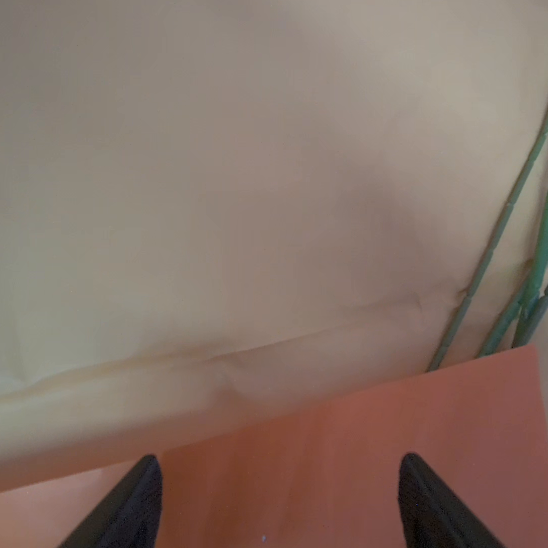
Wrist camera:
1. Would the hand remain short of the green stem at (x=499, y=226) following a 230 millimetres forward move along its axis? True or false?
False.
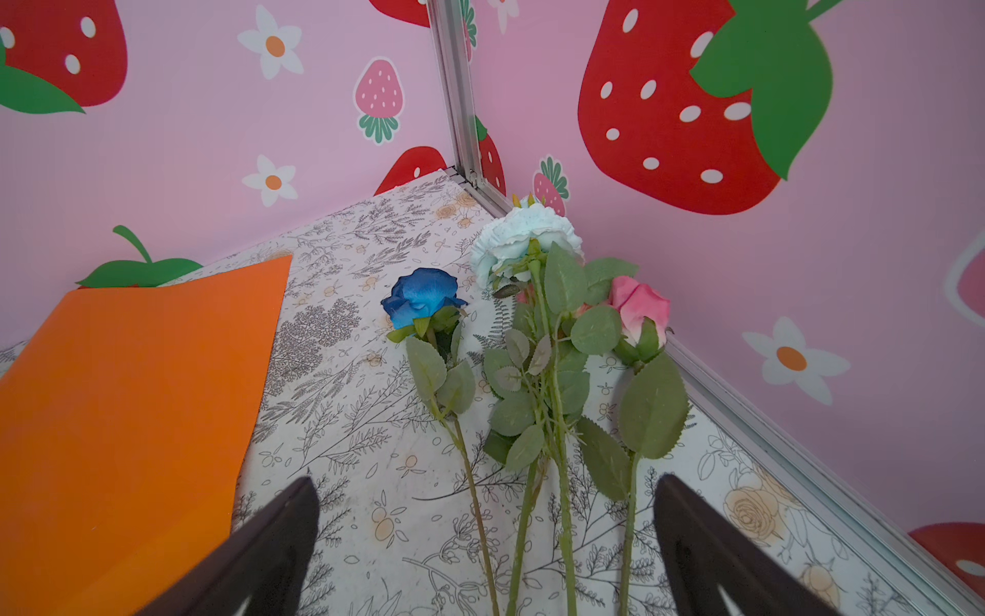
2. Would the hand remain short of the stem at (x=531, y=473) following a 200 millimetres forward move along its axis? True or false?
False.
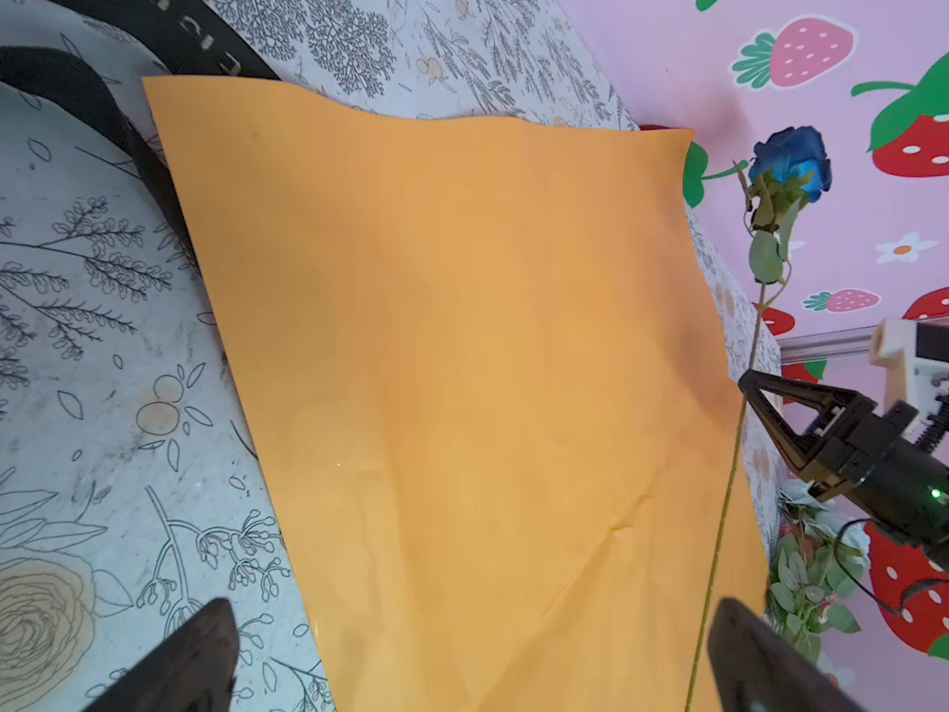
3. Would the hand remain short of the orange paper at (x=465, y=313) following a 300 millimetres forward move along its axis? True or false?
False.
